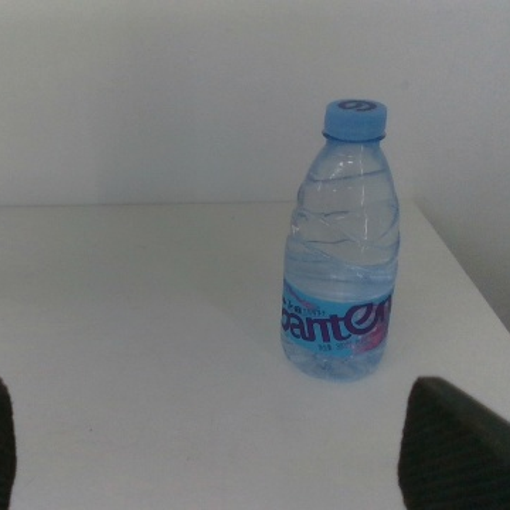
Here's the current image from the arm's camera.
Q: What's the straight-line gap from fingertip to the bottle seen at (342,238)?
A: 263 millimeters
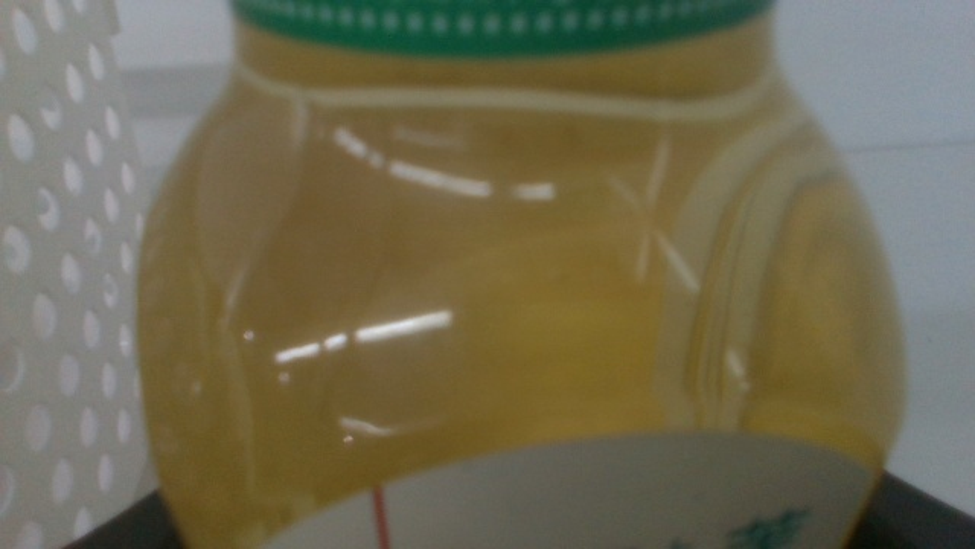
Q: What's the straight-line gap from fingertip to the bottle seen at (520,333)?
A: 137 millimeters
